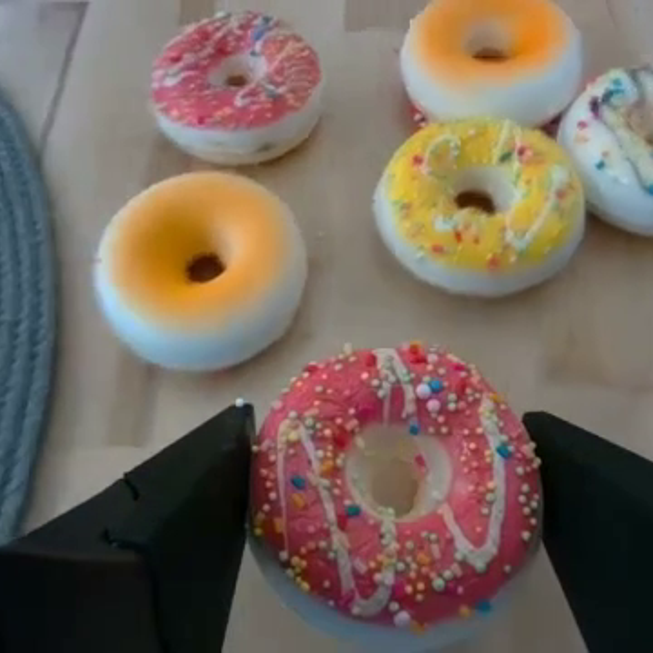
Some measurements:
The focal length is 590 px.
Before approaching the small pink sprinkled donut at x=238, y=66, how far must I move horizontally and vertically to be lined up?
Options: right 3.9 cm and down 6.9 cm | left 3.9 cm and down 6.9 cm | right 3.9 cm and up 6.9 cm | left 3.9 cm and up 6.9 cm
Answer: left 3.9 cm and up 6.9 cm
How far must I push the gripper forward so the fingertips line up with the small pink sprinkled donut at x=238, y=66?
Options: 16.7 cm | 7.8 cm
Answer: 7.8 cm
